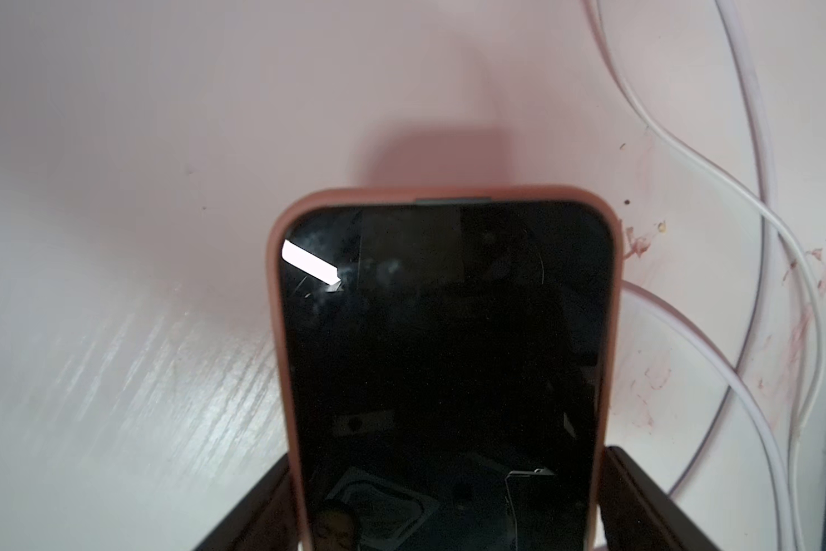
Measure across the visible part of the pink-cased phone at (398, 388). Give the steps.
Actual span ≈ 7.0 cm
Edge pixels: (280, 388), (611, 388)
Span in pixels = 611 - 280 = 331 px
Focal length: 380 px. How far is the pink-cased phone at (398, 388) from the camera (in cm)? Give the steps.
Depth = focal length × actual span / span in pixels = 380 × 7.0 / 331 = 8.0 cm
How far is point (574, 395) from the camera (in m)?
0.081
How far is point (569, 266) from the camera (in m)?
0.076
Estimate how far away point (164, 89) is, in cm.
10.9
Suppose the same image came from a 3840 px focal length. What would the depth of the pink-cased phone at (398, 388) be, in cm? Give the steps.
Depth = focal length × actual span / span in pixels = 3840 × 7.0 / 331 = 81.2 cm
